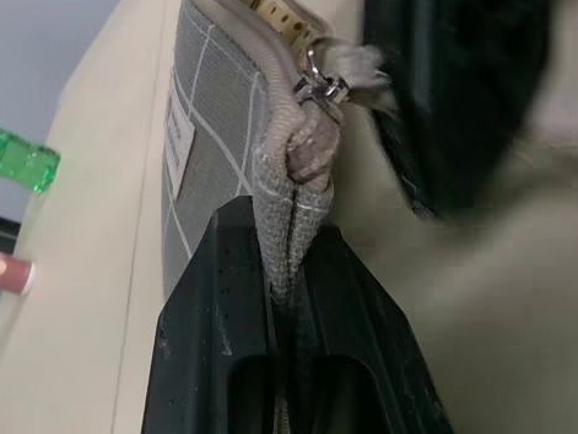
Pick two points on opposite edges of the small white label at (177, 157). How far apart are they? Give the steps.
True span: about 3.2 cm
Endpoints: (173, 199), (182, 107)
Apparent span = sqrt((182 - 173)^2 + (199 - 107)^2) = 92 px
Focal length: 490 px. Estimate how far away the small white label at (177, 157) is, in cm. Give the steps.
Depth = focal length * true span / apparent span = 490 * 3.2 / 92 = 17.0 cm
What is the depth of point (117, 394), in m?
0.263
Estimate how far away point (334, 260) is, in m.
0.069
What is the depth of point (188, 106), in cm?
14.9
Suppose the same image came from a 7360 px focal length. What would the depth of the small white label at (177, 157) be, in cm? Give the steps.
Depth = focal length * true span / apparent span = 7360 * 3.2 / 92 = 256.0 cm
